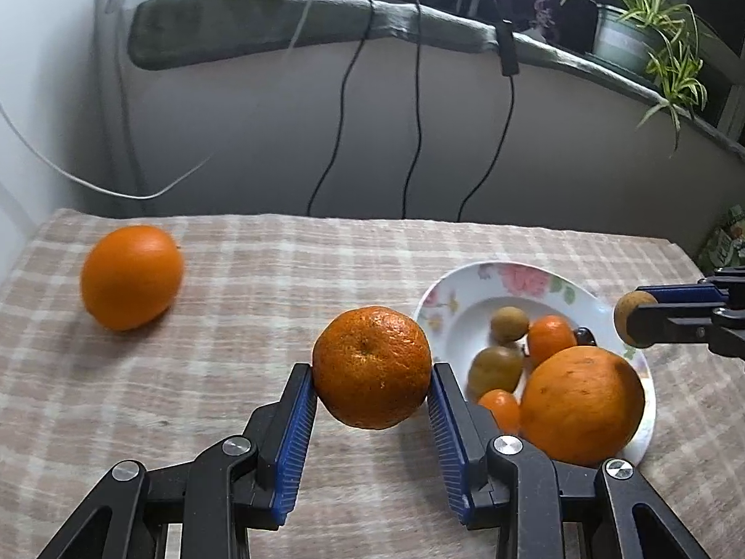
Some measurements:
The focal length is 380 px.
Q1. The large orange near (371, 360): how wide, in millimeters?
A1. 36 millimeters

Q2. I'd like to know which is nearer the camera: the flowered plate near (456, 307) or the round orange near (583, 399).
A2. The round orange, by the look of it.

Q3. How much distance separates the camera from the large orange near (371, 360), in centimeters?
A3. About 10.5 centimeters.

